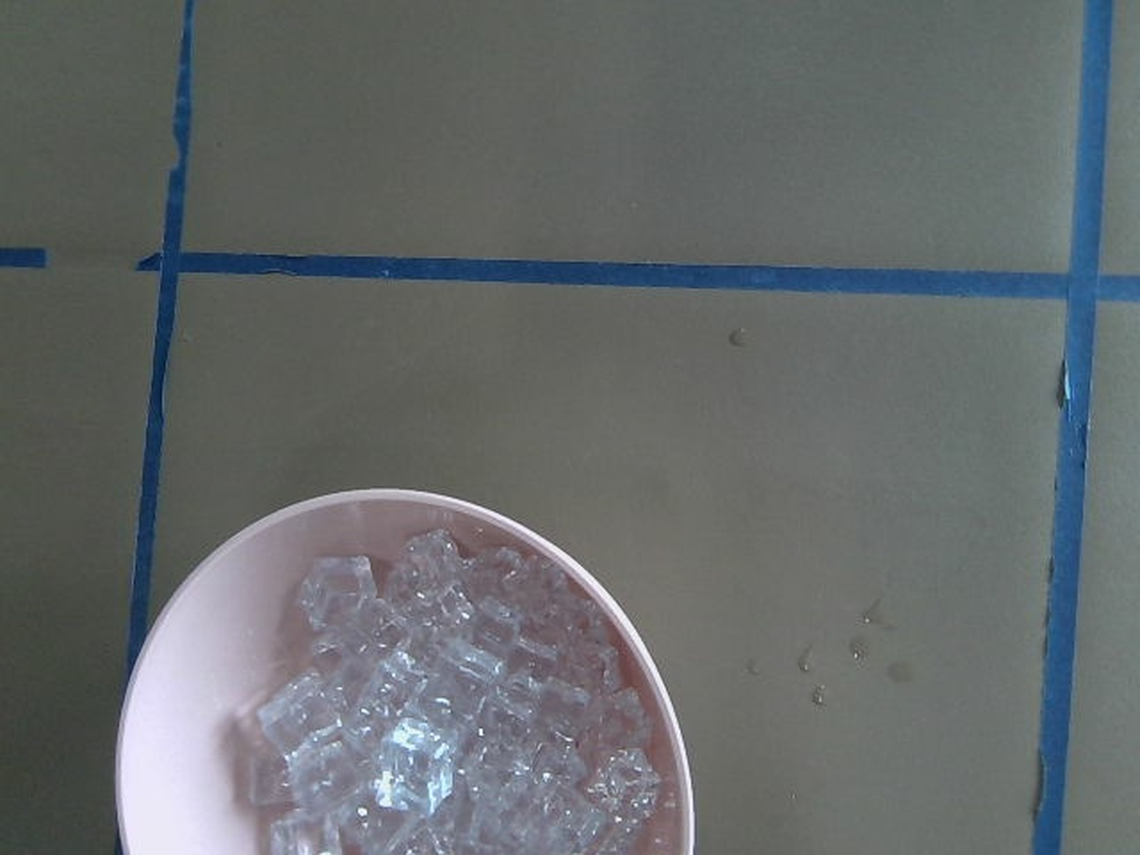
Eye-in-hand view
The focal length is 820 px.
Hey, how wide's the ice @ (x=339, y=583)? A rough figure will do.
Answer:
3 centimetres
